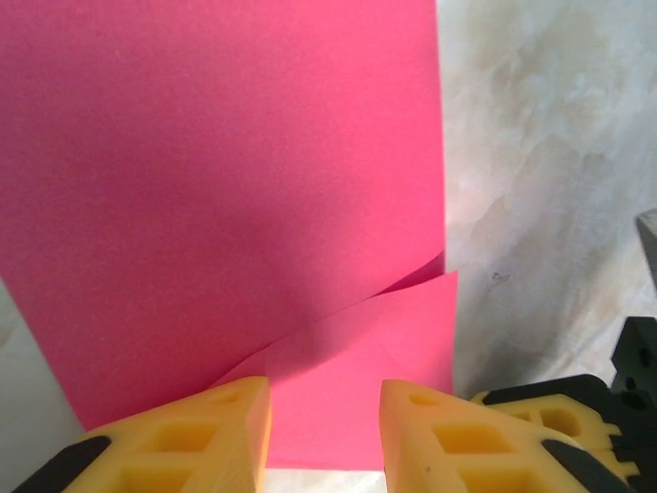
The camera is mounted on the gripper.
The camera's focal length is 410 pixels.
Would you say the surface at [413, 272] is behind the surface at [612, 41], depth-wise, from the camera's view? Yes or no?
No
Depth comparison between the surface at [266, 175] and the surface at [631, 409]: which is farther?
The surface at [631, 409]
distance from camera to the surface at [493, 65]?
11.3 centimeters
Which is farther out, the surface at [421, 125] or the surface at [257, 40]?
The surface at [421, 125]
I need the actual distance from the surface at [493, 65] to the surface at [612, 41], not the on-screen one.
7.2 centimeters
